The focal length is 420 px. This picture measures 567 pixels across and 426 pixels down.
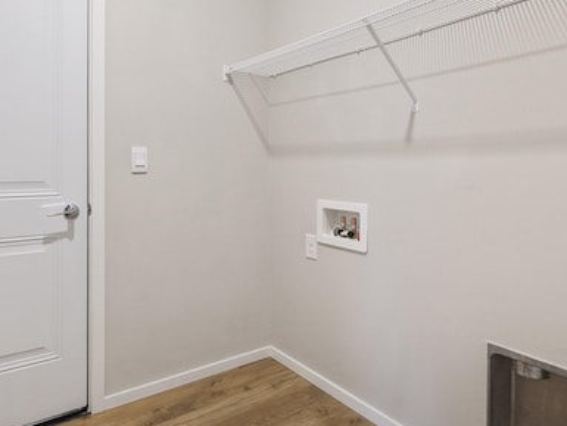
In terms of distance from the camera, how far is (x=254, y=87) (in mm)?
2300

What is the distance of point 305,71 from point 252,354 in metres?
1.59

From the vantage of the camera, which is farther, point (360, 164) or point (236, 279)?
point (236, 279)

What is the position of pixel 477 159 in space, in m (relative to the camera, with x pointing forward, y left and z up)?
(1.52, -0.66, 0.19)

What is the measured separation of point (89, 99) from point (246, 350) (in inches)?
62.2

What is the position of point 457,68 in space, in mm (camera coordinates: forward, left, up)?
(1533, -608, 518)

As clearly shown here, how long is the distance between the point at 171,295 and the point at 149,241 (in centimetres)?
31

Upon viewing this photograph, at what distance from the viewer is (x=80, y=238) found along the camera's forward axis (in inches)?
69.0

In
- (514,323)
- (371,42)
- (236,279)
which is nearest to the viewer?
(514,323)

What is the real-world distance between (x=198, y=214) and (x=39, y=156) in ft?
2.64

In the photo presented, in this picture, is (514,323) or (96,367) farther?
(96,367)

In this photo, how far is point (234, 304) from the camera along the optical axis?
2.33 metres

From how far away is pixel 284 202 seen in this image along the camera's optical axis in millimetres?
2336

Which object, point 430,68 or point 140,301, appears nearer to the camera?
point 430,68

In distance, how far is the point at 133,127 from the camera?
1862 millimetres

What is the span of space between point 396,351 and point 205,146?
1302 millimetres

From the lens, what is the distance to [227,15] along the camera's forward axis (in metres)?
2.16

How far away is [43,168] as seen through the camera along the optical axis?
1629mm

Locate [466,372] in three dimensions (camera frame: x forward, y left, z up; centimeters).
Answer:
(161, -64, -56)

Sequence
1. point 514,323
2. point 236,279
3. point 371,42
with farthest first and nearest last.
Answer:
point 236,279, point 371,42, point 514,323

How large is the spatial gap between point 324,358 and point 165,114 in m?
1.45

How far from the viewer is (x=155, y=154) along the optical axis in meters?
1.95

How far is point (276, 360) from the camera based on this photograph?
2456 millimetres
